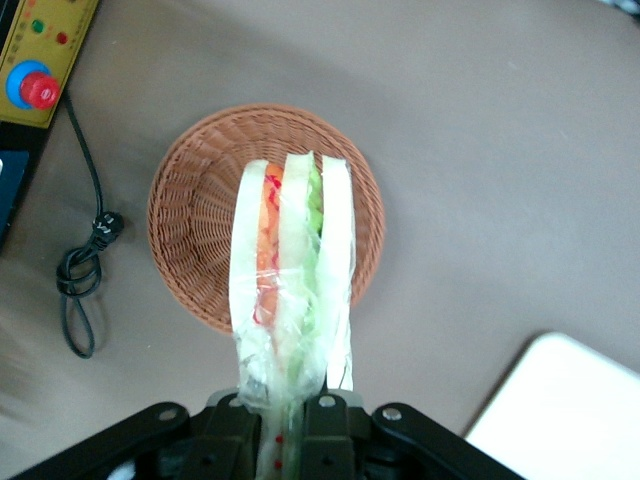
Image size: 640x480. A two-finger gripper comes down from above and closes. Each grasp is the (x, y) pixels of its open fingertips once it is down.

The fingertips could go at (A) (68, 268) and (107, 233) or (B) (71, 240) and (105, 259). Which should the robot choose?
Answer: B

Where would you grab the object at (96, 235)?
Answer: [[61, 240], [114, 261]]

